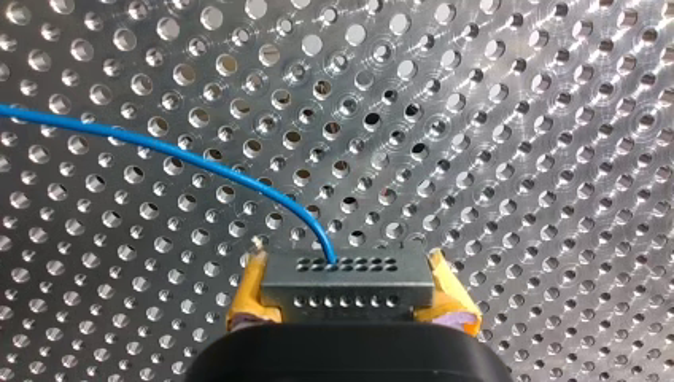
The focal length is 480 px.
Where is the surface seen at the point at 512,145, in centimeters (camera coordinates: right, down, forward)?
(8.6, -2.9, 23.7)

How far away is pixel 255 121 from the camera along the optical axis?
22.8cm

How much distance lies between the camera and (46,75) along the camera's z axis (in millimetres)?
217

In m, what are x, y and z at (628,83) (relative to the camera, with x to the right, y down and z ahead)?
(0.137, -0.057, 0.227)

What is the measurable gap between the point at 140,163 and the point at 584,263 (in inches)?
9.45

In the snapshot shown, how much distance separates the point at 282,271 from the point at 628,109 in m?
0.202

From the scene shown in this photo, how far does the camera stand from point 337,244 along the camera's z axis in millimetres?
256

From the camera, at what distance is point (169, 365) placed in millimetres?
285

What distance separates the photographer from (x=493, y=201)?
249 millimetres

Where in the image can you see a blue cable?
(197,159)

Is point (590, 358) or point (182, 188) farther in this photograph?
point (590, 358)

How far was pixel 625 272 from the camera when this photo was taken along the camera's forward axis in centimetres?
26.9

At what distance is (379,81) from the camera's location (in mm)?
223

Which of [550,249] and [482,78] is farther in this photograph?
[550,249]

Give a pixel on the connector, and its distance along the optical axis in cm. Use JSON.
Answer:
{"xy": [347, 288], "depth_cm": 11.2}

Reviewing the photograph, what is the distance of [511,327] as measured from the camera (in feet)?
0.923

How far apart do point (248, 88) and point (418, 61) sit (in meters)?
0.079

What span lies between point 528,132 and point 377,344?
187 millimetres

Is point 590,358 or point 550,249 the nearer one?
point 550,249
